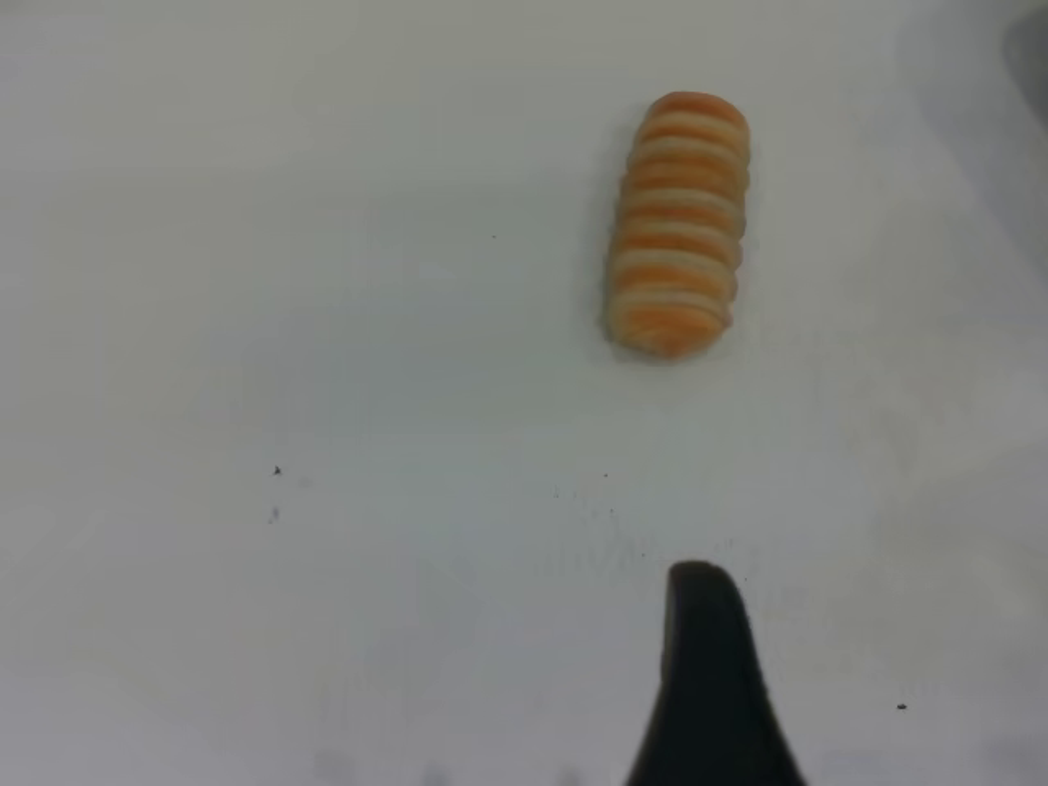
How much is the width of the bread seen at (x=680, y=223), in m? 0.063 m.
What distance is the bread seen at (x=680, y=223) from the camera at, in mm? 484 mm.
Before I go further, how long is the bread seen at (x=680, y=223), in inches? 5.3 in.
